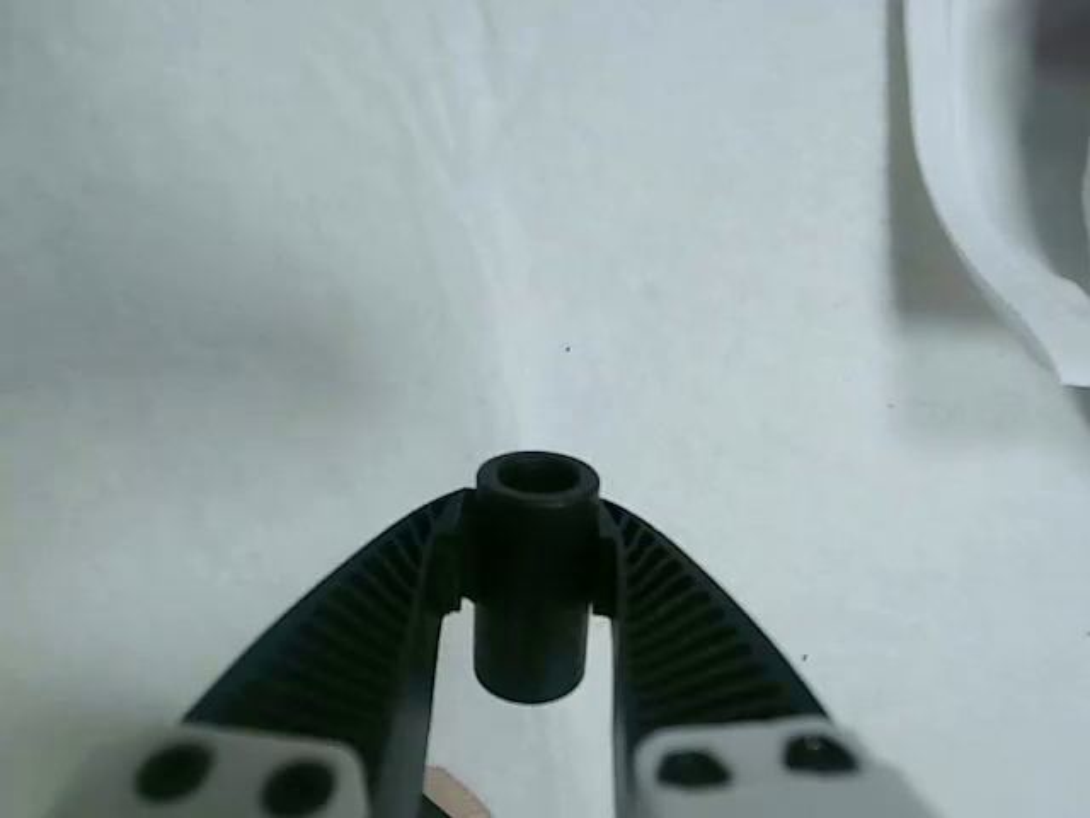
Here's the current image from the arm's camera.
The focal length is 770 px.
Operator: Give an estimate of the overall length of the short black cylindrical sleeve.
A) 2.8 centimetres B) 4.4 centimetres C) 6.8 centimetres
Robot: B
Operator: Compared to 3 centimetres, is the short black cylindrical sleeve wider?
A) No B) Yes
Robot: A
